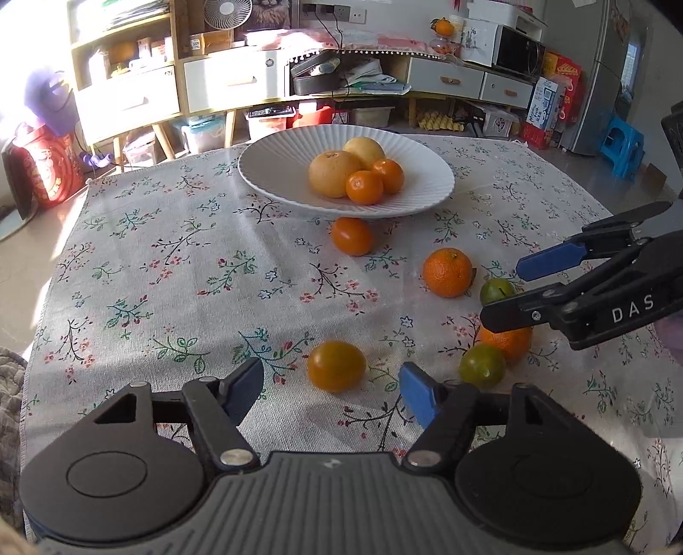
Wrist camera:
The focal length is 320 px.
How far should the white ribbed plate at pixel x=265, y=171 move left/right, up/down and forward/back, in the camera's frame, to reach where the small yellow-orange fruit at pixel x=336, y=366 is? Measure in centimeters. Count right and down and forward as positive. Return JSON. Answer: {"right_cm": 6.7, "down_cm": 15.6, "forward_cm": -12.4}
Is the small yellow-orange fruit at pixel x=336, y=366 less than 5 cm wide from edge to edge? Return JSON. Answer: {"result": true}
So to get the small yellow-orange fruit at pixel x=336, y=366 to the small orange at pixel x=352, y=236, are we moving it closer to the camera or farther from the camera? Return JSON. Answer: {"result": "farther"}
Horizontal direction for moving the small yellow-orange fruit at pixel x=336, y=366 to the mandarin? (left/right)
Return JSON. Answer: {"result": "right"}
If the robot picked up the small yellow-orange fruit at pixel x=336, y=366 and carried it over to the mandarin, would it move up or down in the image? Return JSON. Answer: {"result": "up"}
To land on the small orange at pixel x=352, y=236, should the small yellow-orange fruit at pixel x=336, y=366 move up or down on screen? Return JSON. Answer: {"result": "up"}
